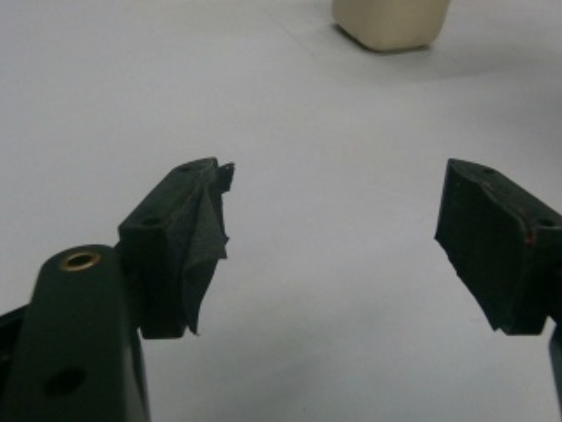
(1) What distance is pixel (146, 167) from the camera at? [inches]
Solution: around 7.9 inches
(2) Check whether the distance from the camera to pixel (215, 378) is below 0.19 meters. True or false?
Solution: true
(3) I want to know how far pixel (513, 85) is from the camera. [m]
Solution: around 0.296 meters
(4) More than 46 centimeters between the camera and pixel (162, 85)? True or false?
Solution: false
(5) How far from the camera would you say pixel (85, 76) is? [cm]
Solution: around 25.8 centimeters
